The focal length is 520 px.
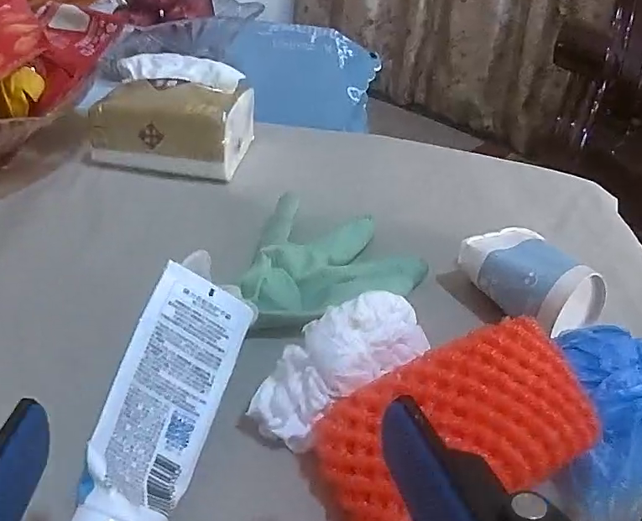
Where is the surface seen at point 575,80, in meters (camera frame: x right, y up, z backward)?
(0.683, 0.454, -1.170)

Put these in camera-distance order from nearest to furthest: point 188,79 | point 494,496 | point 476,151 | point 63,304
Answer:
point 494,496 → point 63,304 → point 188,79 → point 476,151

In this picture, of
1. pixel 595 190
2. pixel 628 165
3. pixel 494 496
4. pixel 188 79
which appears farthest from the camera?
pixel 628 165

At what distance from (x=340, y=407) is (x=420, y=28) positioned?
2.12 meters

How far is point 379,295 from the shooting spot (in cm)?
22.9

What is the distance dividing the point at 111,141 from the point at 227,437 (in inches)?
10.44

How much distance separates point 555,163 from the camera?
117.6 centimetres

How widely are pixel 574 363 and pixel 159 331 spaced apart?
18.3 centimetres

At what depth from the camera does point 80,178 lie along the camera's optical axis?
0.37 meters

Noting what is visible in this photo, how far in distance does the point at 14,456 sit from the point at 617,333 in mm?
257

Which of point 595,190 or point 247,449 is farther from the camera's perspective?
point 595,190

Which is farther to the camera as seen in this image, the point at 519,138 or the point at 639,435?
the point at 519,138

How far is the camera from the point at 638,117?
1411mm

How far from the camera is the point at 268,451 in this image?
203mm

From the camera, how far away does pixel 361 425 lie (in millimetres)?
184

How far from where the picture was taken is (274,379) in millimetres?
214

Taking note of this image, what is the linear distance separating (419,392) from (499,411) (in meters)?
0.03

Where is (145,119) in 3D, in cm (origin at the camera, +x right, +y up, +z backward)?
(-12.8, 10.6, -35.7)

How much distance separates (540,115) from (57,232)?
1.94 m

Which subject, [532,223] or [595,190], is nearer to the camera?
[532,223]

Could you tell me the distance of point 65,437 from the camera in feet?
0.62

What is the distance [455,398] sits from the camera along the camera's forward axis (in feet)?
0.60

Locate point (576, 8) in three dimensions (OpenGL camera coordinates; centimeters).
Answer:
(100.3, 91.4, -159.3)
